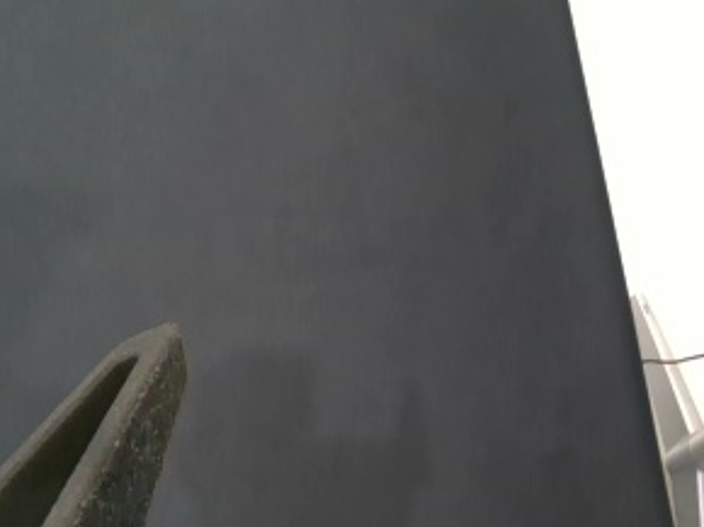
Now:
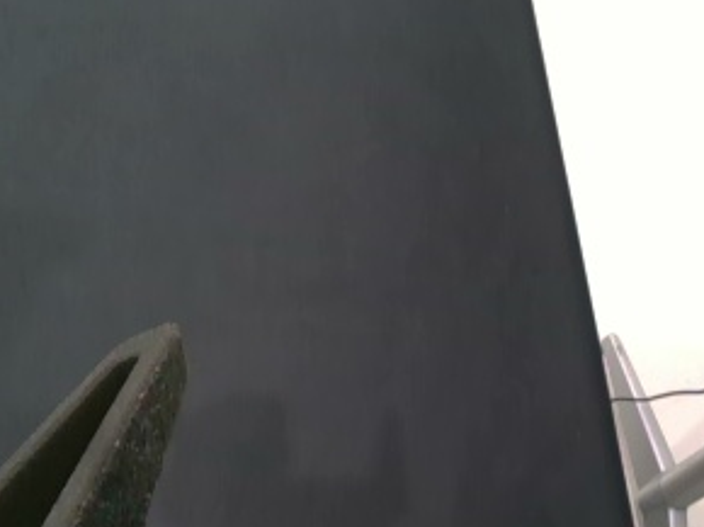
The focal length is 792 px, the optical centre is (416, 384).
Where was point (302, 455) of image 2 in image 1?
[327, 432]
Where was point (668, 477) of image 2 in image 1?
[697, 438]
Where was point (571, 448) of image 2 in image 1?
[603, 419]
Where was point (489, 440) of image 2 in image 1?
[518, 413]
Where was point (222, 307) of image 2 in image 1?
[241, 280]
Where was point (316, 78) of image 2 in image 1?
[333, 37]
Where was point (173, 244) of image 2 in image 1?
[190, 215]
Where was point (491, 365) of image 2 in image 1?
[520, 335]
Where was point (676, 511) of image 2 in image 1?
out of view
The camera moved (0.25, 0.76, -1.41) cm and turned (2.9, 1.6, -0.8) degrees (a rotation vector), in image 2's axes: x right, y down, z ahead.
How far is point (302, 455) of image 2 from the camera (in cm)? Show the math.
Same point in image 1: (327, 432)
Lens distortion: small
Corrected for the turn = (327, 432) rotated by (-2.9, -1.6, 0.8) degrees = (303, 471)
Shift in y = 471 - 455 = 16 px
Pixels from centre = 471 - 384 = 87 px
Depth = (focal length * move down - pixels from centre * move ahead) / shift = (792 * 0.76 - 87 * (-1.41)) / 16 = (601.92 - (-122.67)) / 16 = 724.59 / 16 = 45.3 cm
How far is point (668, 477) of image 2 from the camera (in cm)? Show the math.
Same point in image 1: (697, 438)
Lens distortion: small
Corrected for the turn = (697, 438) rotated by (-2.9, -1.6, 0.8) degrees = (673, 482)
Shift in x = 673 - 668 = 5 px, too small to triangulate
Depth by eye ~ 115.1 cm
